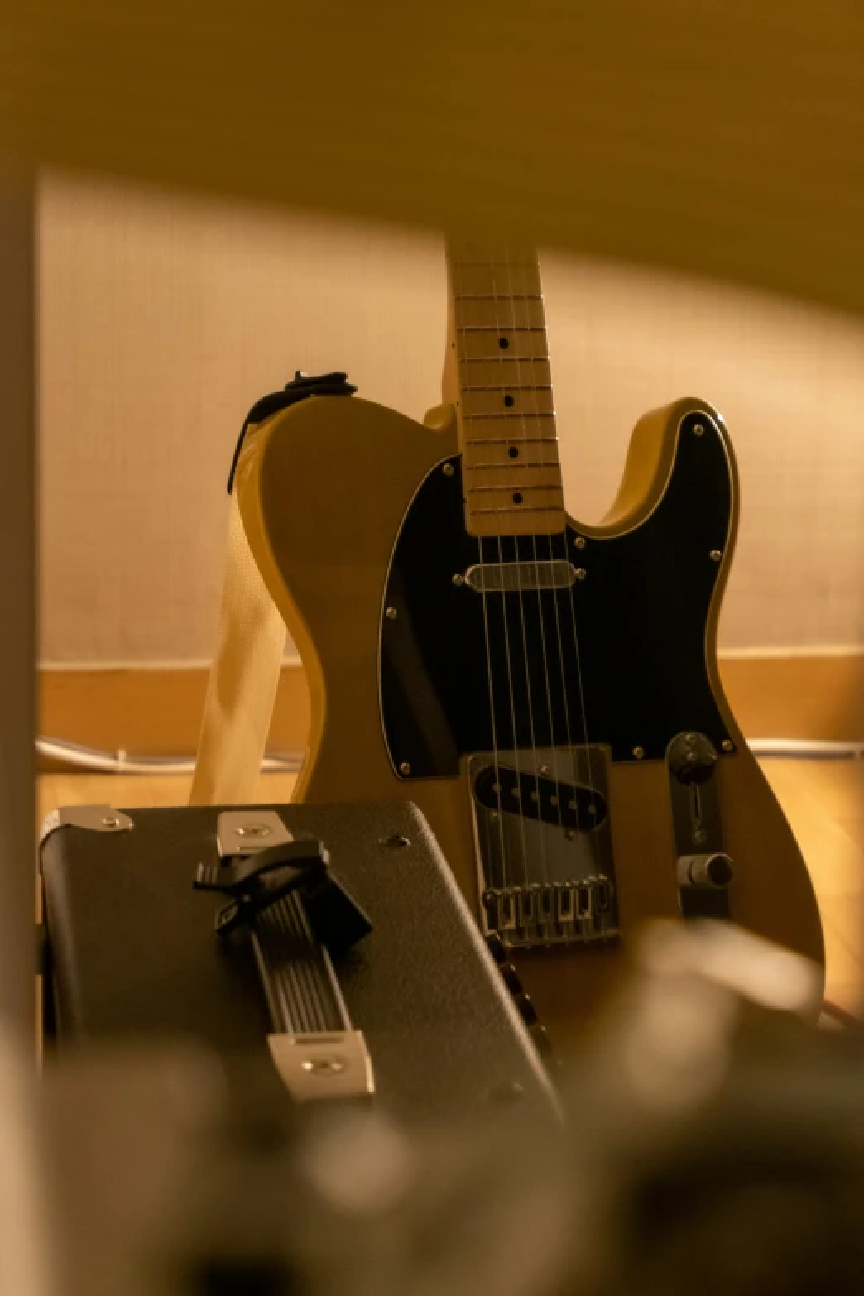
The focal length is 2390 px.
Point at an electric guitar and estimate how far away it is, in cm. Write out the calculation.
Position in the image: (528, 649)
Opposite edges: (449, 252), (661, 914)
Span in the image = √((661 − 449)² + (914 − 252)²) = 695 px
True span ≈ 38.3 cm
Distance from the camera = focal length × true span ÷ span in the image = 2390 × 38.3 ÷ 695 = 131.7 cm
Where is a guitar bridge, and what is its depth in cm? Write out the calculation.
Position in the image: (543, 846)
Opposite edges: (532, 752), (556, 944)
Span in the image = √((556 − 532)² + (944 − 752)²) = 193 px
True span ≈ 10.5 cm
Distance from the camera = focal length × true span ÷ span in the image = 2390 × 10.5 ÷ 193 = 130.0 cm
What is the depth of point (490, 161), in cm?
50.3
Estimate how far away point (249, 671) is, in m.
1.415
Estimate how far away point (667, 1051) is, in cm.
55.2
